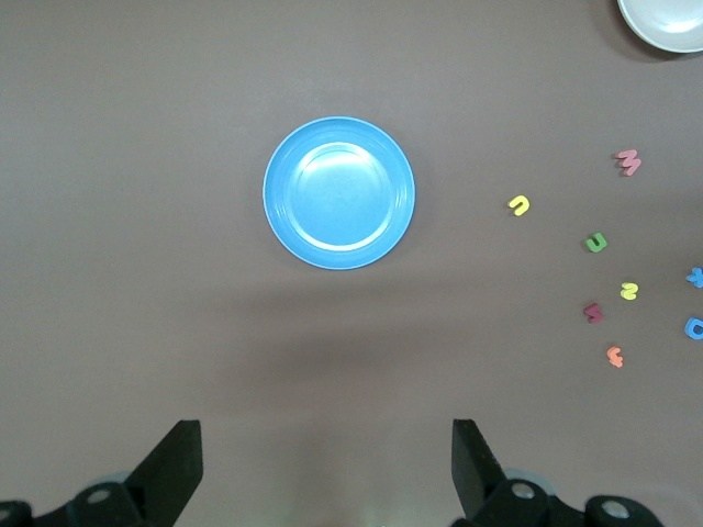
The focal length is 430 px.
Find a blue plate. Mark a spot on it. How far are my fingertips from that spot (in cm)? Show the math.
Where the fingertips would meet: pixel (328, 429), depth: about 16.4 cm
Blue plate: pixel (337, 181), depth: about 57.1 cm
Ahead = object depth - fingertip depth = 57.1 - 16.4 = 40.7 cm
Right of the fingertips: about -1.3 cm
Down from the fingertips: about -17.9 cm
Straight-line distance = sqrt(ahead^2 + right^2 + down^2) = sqrt(40.7^2 + (-1.3)^2 + (-17.9)^2) = 44.5 cm
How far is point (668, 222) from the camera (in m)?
0.602
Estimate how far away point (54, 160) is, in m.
0.559
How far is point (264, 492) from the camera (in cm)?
65.8
